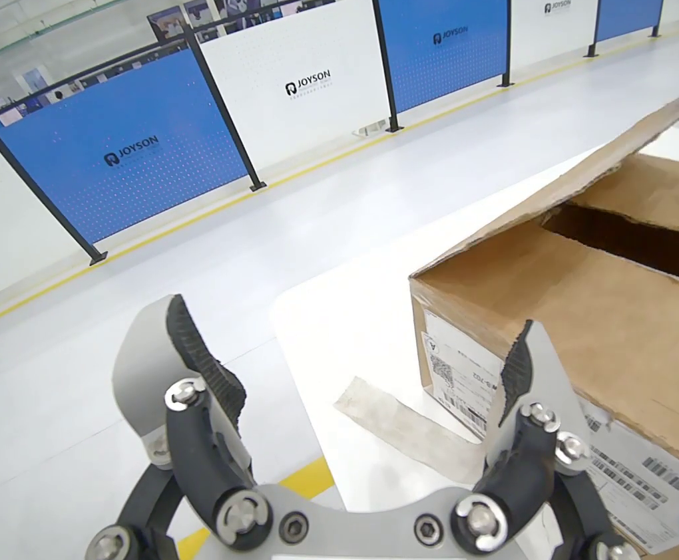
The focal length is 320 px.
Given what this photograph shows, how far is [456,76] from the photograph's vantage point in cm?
302.4

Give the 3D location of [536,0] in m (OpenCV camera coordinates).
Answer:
(1.851, -2.664, 2.912)

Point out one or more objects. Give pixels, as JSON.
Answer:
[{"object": "cardboard box", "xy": [609, 347]}, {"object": "printed label", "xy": [649, 481]}]

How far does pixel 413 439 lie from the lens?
0.983 feet

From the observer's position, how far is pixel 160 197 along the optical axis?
8.263 ft

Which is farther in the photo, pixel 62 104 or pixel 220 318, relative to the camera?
pixel 62 104

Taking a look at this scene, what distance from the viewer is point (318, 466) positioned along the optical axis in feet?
3.097

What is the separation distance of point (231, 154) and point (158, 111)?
53.3 cm

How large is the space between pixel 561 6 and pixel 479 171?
259.2 centimetres

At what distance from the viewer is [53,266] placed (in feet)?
8.080

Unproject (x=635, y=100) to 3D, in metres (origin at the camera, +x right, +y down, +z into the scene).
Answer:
(2.305, -1.420, 2.312)

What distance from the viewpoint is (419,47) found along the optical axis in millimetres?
2781

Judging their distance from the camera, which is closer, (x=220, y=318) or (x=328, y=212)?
(x=220, y=318)

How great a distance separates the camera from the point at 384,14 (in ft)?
8.440

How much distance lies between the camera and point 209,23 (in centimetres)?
219.7

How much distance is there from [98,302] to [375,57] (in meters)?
2.740

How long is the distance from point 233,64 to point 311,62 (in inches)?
22.84

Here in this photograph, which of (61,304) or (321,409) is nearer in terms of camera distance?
(321,409)
